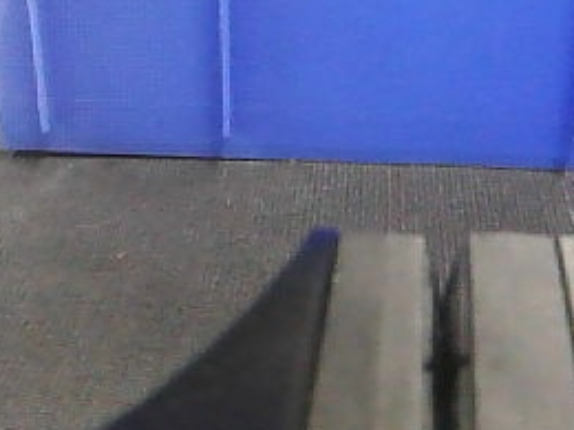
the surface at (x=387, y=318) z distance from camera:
0.099 metres.
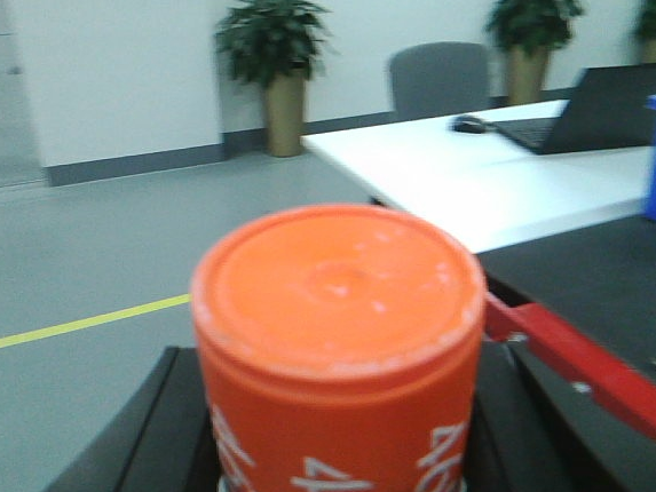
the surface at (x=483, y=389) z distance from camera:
0.096 metres.
